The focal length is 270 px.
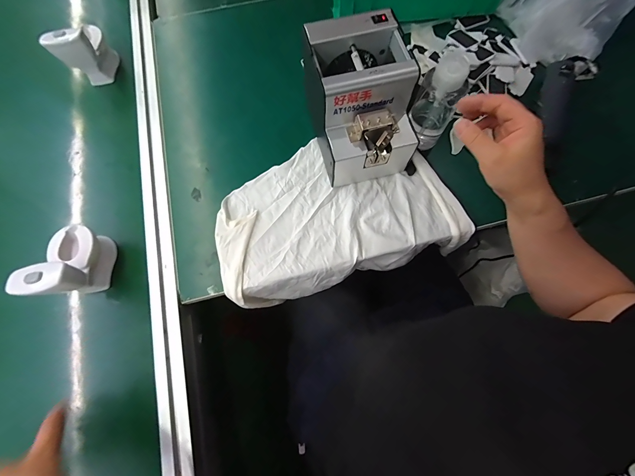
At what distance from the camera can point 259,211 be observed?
441 mm

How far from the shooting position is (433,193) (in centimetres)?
43.8

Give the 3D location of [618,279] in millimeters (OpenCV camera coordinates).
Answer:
(365, 51, 332)

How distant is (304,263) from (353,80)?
0.833 ft

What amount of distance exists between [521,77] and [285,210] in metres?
0.484

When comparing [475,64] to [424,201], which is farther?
[475,64]

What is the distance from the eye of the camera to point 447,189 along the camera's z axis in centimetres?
43.4

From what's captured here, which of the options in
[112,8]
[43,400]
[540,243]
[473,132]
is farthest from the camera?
[43,400]

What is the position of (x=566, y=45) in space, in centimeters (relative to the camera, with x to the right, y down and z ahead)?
(45.9, -35.5, 50.5)

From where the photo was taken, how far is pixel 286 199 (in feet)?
1.462

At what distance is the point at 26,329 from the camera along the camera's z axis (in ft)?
3.555

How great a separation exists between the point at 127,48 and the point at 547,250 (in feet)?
2.670

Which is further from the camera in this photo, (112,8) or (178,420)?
(112,8)

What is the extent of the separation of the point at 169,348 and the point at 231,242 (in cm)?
17.2

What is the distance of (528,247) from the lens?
0.355 metres

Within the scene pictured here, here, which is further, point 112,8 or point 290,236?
point 112,8

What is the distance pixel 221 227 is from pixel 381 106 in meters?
0.291

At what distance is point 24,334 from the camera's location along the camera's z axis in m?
1.092

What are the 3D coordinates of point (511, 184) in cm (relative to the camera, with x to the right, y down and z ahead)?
(21.9, -6.1, 30.8)

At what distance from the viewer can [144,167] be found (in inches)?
18.55

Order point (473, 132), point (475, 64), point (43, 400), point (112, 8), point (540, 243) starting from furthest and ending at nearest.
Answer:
point (43, 400), point (112, 8), point (475, 64), point (540, 243), point (473, 132)

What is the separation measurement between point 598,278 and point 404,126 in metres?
0.312

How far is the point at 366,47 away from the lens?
38.7cm
